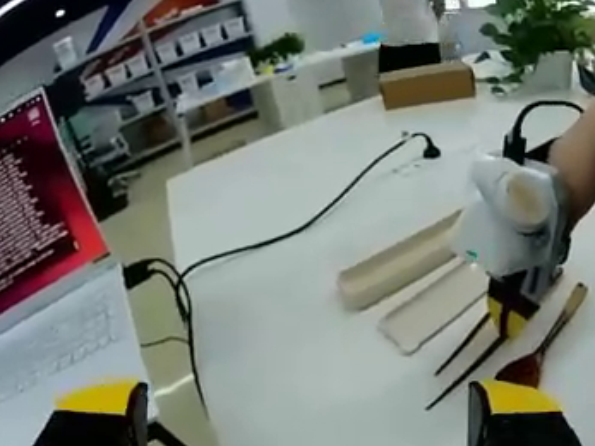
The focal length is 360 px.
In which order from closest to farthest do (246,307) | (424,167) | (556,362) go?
(556,362) → (246,307) → (424,167)

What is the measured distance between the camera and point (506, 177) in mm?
224

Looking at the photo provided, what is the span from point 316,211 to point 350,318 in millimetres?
271

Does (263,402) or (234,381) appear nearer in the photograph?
(263,402)

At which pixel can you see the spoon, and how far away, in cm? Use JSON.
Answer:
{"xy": [547, 337], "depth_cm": 27.7}

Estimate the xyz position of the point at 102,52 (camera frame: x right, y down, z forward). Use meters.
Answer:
(-3.079, -2.611, 4.579)

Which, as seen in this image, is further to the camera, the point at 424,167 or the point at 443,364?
the point at 424,167

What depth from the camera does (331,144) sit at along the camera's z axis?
0.92m

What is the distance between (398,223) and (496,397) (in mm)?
463

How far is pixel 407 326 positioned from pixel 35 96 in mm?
515

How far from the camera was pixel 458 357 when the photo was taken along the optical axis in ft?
1.01

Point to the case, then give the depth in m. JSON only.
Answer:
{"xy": [432, 306], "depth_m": 0.375}

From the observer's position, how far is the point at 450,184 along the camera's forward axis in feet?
1.91

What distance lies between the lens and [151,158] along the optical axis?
526.6cm

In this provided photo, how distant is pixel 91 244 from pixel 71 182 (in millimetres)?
79

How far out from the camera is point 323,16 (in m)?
5.25

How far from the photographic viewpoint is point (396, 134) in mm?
854

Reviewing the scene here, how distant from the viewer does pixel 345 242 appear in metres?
0.53

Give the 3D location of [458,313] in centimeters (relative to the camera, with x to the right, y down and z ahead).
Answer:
(17.0, 9.7, 35.0)

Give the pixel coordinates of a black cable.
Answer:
(304, 227)

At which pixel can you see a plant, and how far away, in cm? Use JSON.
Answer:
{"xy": [547, 19], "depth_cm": 77.1}
